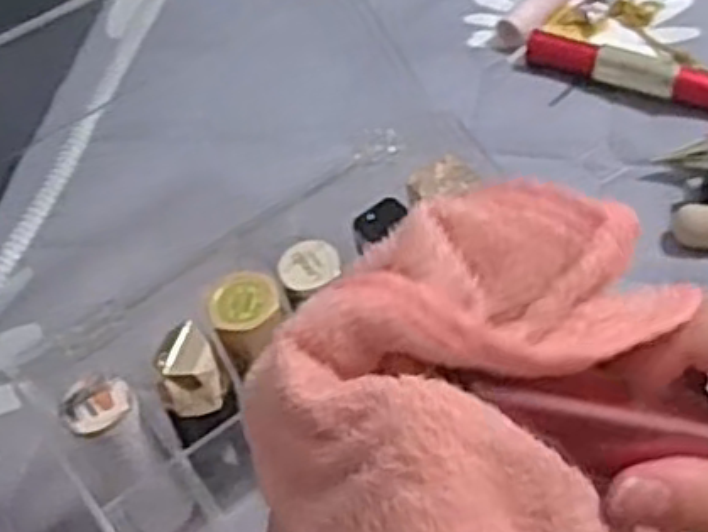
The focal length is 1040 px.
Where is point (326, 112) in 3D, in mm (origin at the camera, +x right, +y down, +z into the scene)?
(-13, -78, 528)

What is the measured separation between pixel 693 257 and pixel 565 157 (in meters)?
0.083

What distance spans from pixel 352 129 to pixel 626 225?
29.2 cm

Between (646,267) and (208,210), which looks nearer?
(646,267)

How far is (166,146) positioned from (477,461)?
0.369 metres

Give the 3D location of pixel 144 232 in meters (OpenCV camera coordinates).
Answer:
(-0.098, -0.016, 0.503)

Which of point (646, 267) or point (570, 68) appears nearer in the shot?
point (646, 267)

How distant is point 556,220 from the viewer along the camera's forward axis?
0.710ft

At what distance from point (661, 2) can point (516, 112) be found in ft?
0.388

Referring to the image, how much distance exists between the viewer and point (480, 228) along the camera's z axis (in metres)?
0.220

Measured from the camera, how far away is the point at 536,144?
19.63 inches

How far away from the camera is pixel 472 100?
0.518 metres

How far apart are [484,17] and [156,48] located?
18.1 cm

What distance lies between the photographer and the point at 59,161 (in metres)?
0.539

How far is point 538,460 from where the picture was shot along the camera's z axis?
213 mm

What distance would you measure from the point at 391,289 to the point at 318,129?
320 millimetres

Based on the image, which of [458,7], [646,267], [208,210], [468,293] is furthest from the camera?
[458,7]

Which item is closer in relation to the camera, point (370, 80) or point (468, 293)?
point (468, 293)

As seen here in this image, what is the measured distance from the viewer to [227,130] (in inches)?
21.11

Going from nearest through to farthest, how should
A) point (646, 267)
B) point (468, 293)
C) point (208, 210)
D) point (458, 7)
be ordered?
point (468, 293) → point (646, 267) → point (208, 210) → point (458, 7)

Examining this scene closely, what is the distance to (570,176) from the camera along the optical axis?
488 millimetres

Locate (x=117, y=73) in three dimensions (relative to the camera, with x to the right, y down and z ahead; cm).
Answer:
(-12.7, -10.5, 57.3)

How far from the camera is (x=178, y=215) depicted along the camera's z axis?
1.666ft
